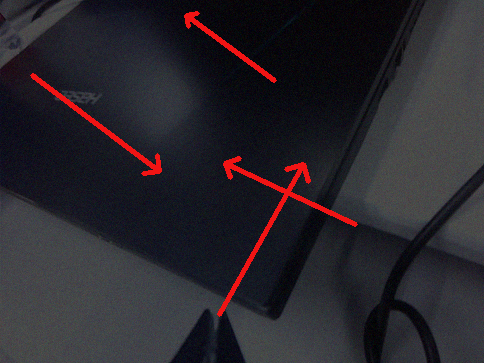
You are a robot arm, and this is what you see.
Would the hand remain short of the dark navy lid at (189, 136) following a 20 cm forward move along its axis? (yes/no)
no
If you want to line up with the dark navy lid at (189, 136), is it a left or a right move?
left
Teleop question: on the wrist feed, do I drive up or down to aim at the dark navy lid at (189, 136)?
up
